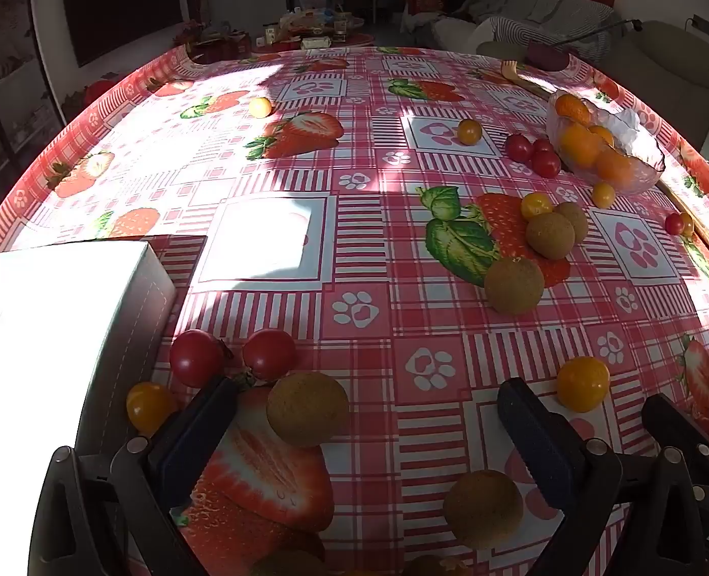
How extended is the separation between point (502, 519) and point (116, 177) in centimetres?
35.5

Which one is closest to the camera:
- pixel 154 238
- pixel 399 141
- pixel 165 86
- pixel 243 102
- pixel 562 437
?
pixel 562 437

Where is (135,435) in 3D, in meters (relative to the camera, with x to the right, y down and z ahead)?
(-0.092, 0.061, 0.096)

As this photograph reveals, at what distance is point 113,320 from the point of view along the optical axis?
3.62 inches

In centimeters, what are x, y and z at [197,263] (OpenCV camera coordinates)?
(-8.3, -1.3, 15.1)

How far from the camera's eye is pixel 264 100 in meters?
0.244

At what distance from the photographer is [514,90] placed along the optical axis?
329mm

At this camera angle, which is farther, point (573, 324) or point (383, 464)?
point (573, 324)

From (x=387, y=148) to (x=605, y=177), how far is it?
0.173 metres

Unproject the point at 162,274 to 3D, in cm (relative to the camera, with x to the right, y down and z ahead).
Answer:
(-8.9, -0.6, 12.6)

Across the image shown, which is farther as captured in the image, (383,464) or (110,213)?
(110,213)

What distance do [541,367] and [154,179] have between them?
0.938 feet

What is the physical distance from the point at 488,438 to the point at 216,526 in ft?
0.344

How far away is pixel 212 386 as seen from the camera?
0.094 metres

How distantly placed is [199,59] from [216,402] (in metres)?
3.375

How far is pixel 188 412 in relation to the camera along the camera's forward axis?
7.9 cm

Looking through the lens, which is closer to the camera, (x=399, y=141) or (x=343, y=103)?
(x=399, y=141)

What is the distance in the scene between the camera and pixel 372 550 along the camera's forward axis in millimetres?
77

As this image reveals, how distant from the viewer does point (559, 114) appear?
199 mm

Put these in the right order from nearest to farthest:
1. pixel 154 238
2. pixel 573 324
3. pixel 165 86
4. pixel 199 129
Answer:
pixel 573 324 → pixel 154 238 → pixel 199 129 → pixel 165 86

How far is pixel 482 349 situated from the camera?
0.119m

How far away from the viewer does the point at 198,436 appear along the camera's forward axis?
7.7 centimetres

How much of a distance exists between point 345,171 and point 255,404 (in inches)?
5.88
